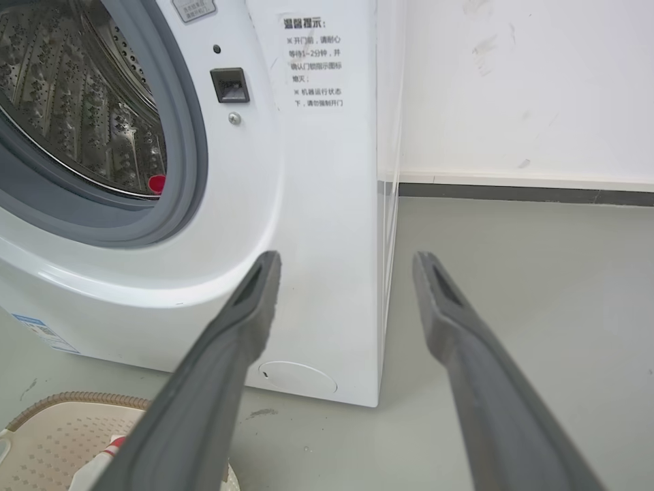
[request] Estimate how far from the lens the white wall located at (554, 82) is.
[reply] The camera is 65.5 cm from the white wall located at (554, 82).
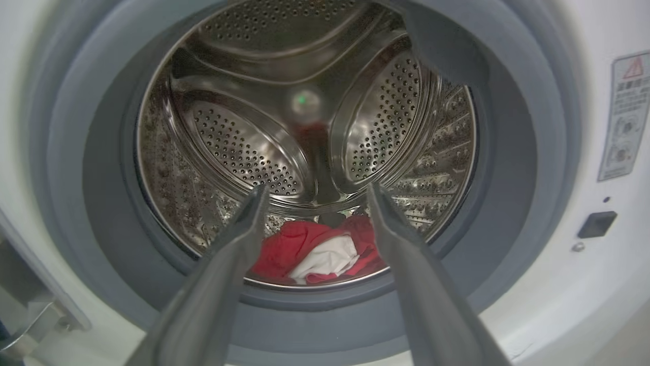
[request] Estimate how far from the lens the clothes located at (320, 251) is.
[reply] The camera is 35.0 cm from the clothes located at (320, 251).
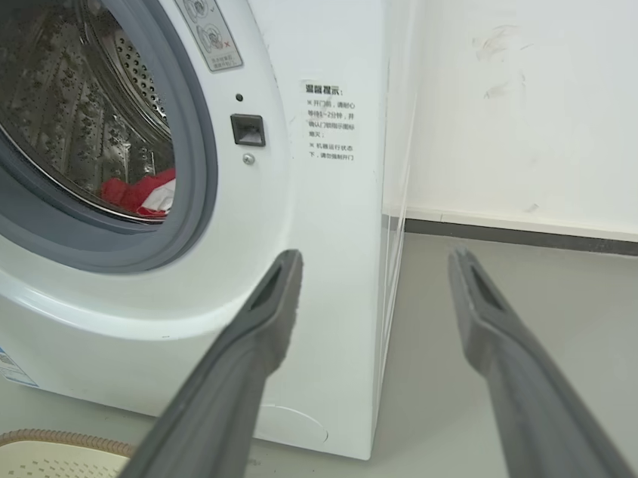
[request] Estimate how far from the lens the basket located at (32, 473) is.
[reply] The camera is 47.5 cm from the basket located at (32, 473).
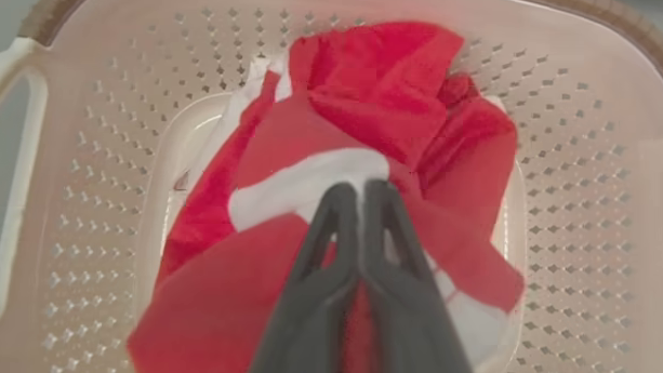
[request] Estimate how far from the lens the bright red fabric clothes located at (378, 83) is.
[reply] The camera is 25.6 cm from the bright red fabric clothes located at (378, 83).
